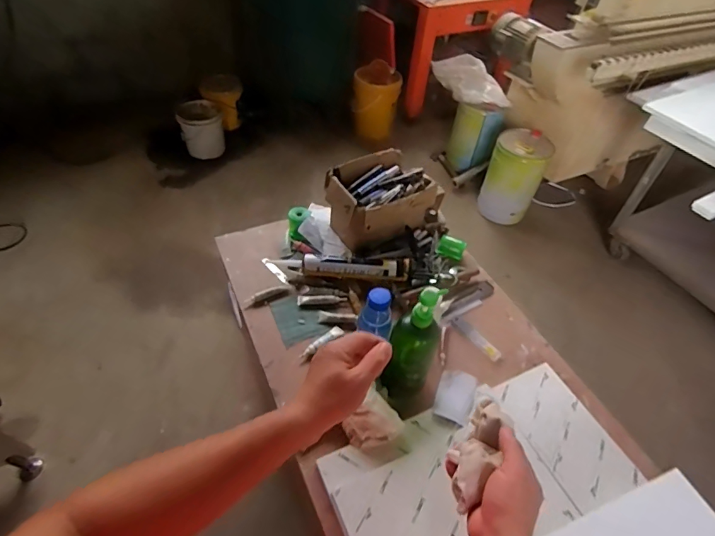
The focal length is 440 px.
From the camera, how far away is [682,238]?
2230mm

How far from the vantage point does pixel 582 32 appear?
2.15m

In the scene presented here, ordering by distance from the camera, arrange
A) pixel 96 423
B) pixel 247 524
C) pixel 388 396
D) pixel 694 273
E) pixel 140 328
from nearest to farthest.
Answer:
pixel 388 396 → pixel 247 524 → pixel 96 423 → pixel 140 328 → pixel 694 273

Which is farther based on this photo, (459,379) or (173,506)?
(459,379)

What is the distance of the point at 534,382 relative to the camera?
2.983ft

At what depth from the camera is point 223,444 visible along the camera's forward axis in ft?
1.45

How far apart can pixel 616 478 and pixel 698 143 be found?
166.0 cm

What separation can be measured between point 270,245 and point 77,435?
3.941 feet

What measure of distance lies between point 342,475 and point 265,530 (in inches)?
35.30

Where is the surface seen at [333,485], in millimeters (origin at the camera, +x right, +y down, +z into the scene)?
(-40, 369, 744)

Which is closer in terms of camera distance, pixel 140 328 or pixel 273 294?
pixel 273 294

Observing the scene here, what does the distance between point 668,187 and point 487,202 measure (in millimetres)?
880

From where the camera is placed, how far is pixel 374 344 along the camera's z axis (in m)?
0.53

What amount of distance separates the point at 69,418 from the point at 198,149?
5.369 ft

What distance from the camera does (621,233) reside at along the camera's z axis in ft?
7.86

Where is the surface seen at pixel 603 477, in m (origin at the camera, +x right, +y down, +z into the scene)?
(0.442, 0.376, 0.785)

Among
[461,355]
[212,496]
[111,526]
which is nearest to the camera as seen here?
[111,526]

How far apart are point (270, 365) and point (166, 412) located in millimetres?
1026

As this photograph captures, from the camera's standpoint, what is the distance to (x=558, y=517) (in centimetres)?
73.7

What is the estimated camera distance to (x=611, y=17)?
6.904 ft

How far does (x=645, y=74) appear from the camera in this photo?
215.5 centimetres

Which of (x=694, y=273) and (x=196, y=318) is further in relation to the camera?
(x=694, y=273)

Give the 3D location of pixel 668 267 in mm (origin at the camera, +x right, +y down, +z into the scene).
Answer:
(1658, -5, 2332)
